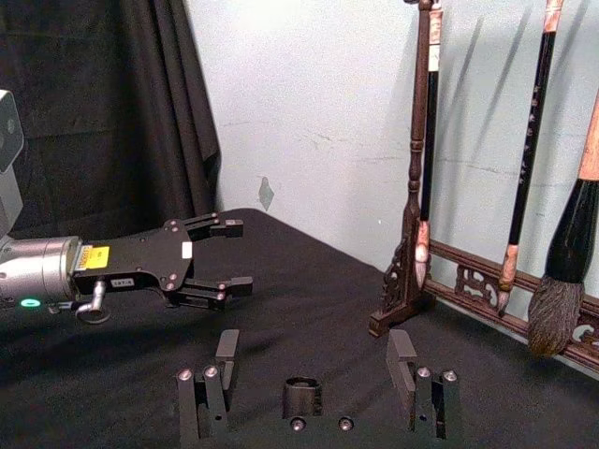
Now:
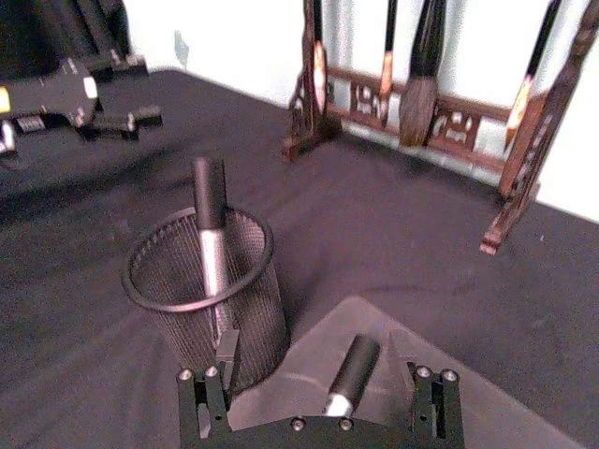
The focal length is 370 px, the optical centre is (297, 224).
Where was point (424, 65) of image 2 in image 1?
[567, 270]
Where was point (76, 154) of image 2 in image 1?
[151, 293]
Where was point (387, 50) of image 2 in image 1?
[513, 243]
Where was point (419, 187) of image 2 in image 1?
[549, 399]
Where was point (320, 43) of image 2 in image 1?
[426, 222]
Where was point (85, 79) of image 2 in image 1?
[184, 243]
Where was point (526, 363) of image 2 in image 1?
out of view
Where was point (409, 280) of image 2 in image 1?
out of view
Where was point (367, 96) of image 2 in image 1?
[478, 280]
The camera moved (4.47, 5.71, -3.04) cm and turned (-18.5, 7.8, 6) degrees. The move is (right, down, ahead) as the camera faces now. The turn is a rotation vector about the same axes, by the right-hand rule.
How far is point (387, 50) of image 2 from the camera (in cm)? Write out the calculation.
Same point in image 1: (513, 243)
Lens distortion: small
With the camera's turn undone = (513, 243) rotated by (18.5, -7.8, -6) degrees = (452, 104)
Parallax in x = 452 - 387 = 65 px
Pixels from centre = 452 - 297 = 155 px
Depth = (focal length * move right - pixels from centre * move ahead) / parallax = (370 * 4.47 - 155 * (-3.04)) / 65 = (1653.9 - (-471.2)) / 65 = 2125.1 / 65 = 32.7 cm
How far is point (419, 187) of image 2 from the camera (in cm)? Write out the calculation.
Same point in image 1: (549, 399)
Lens distortion: small
With the camera's turn undone = (549, 399) rotated by (18.5, -7.8, -6) degrees = (474, 241)
Parallax in x = 474 - 419 = 55 px
Pixels from centre = 474 - 297 = 177 px
Depth = (focal length * move right - pixels from centre * move ahead) / parallax = (370 * 4.47 - 177 * (-3.04)) / 55 = (1653.9 - (-538.08)) / 55 = 2191.98 / 55 = 39.9 cm
